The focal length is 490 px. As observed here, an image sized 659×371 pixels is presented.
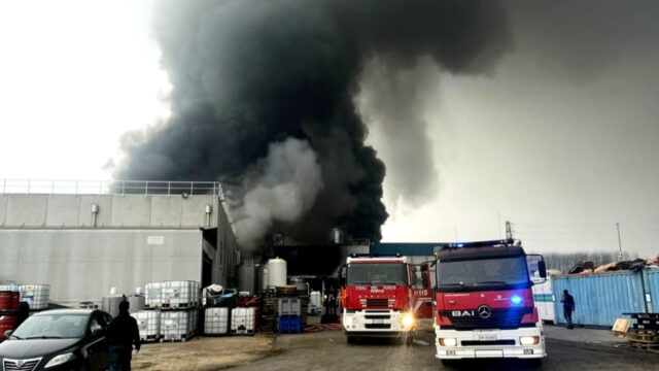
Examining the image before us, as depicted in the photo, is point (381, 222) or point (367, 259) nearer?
point (367, 259)

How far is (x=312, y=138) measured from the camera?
50.8m

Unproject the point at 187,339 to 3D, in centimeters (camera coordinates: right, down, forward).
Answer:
(-571, 621, 1991)

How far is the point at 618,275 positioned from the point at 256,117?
3440cm

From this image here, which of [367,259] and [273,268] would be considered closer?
[367,259]

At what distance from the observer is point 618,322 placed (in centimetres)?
1481

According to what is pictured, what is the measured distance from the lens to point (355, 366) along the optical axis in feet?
36.7

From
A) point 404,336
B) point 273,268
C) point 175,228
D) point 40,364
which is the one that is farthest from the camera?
point 273,268

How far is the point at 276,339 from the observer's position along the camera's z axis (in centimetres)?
1952

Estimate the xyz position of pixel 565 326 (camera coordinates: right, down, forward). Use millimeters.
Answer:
(10262, 6104, 21438)

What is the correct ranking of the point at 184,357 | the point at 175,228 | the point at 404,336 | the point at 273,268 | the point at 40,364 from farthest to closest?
the point at 273,268
the point at 175,228
the point at 404,336
the point at 184,357
the point at 40,364

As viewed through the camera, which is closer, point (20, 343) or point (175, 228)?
point (20, 343)

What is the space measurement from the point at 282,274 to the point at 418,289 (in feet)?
64.4

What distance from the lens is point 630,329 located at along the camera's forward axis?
613 inches

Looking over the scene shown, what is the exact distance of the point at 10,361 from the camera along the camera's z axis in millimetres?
8305

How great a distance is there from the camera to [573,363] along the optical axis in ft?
34.9

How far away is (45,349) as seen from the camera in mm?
8625

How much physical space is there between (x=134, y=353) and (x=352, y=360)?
24.8ft

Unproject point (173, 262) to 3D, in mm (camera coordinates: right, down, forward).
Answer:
(-8241, 4053, 26078)

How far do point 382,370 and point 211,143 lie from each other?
124ft

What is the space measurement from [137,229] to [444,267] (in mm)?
20261

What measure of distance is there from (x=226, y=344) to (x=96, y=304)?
34.1ft

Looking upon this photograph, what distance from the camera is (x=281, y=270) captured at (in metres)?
34.4
